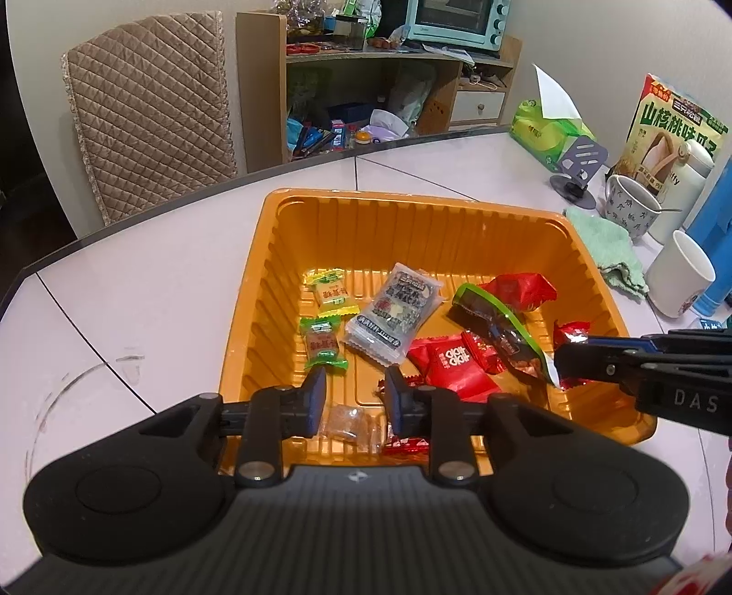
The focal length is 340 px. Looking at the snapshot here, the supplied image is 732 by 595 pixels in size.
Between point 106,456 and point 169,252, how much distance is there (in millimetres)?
288

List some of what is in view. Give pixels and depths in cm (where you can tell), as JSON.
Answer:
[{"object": "white mug", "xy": [682, 279]}, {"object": "clear-wrapped brown snack", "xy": [350, 424]}, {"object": "orange tray", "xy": [412, 199], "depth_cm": 26.6}, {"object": "red candy", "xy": [570, 332], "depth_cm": 15.9}, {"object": "blue flask", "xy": [718, 220]}, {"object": "quilted chair", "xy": [151, 115], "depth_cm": 68.1}]

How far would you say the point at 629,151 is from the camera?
417mm

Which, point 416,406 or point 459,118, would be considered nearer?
point 416,406

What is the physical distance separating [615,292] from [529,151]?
0.327 meters

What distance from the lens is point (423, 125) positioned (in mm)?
1114

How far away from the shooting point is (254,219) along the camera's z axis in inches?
13.37

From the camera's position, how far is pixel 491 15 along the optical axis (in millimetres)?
840

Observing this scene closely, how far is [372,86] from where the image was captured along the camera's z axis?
1177 millimetres

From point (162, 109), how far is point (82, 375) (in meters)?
0.776

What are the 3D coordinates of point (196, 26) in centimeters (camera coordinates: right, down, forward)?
(-40.2, -65.3, 58.6)

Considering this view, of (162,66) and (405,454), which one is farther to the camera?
(162,66)

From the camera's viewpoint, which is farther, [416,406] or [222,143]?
[222,143]

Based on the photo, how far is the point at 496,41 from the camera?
3.077 feet

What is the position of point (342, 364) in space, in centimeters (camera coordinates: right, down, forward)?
(-1.1, 5.1, 23.0)

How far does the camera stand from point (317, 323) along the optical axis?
9.56 inches

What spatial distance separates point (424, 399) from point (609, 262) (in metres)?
0.345

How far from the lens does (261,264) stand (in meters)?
0.211
